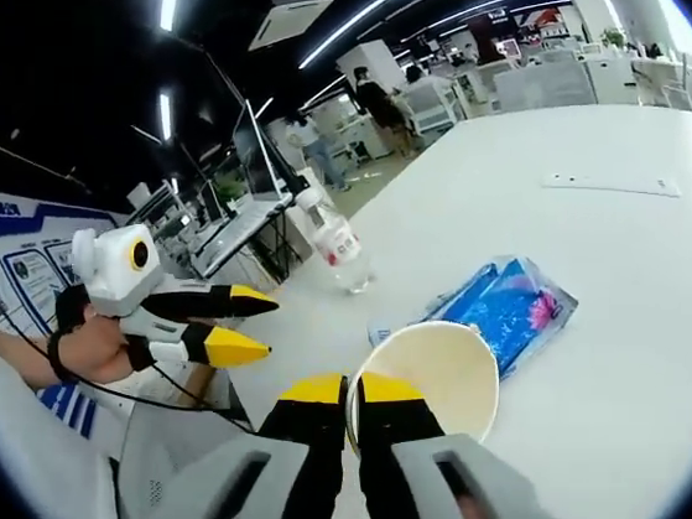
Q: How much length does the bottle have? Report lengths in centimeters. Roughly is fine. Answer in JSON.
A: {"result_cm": 17}
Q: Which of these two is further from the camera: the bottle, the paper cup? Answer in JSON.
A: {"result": "bottle"}
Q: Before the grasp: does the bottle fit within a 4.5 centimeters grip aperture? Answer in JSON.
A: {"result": false}
